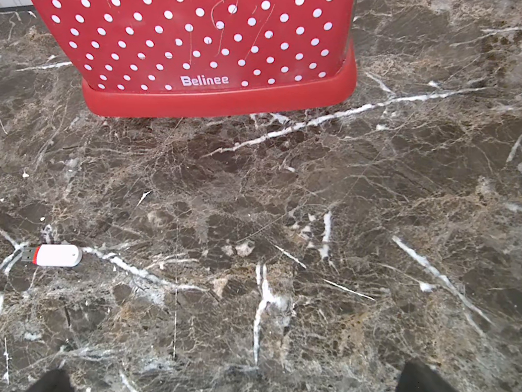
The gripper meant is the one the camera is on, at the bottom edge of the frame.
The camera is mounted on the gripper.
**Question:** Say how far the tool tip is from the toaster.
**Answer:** Approx. 231 mm

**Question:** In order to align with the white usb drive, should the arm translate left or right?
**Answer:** Left

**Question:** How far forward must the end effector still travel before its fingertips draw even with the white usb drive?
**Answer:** Approx. 185 mm

